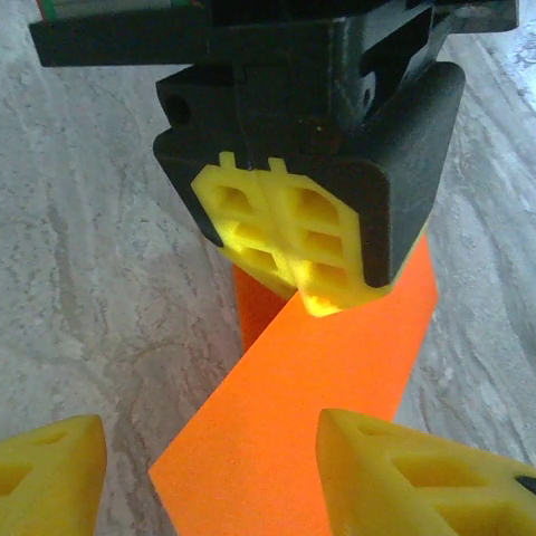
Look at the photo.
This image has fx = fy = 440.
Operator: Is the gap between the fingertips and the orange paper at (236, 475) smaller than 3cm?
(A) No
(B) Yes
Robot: (B) Yes
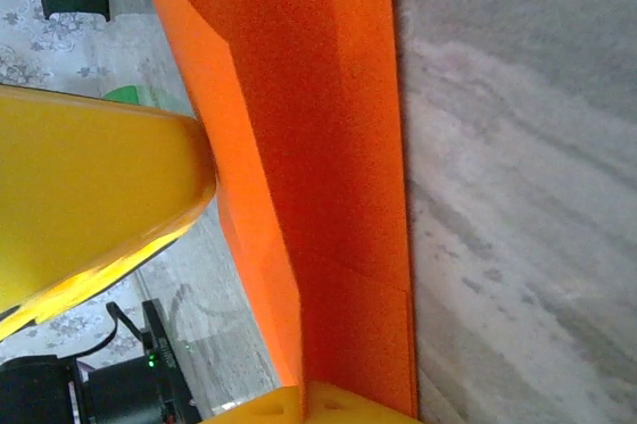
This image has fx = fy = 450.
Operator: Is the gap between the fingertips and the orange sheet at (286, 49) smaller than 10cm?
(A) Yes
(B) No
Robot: (A) Yes
